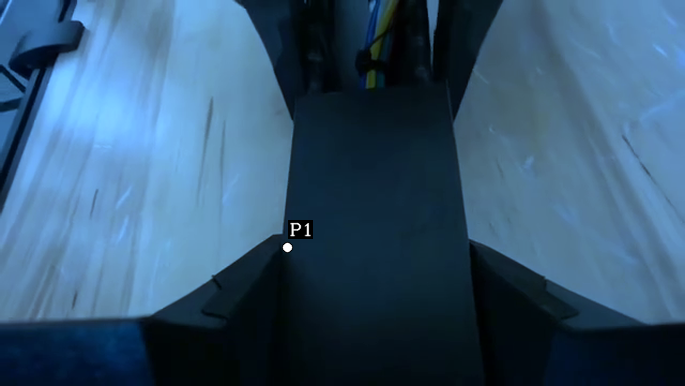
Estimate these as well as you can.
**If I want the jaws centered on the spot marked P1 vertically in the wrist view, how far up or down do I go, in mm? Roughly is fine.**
up by 10 millimetres

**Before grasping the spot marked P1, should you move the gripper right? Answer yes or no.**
no

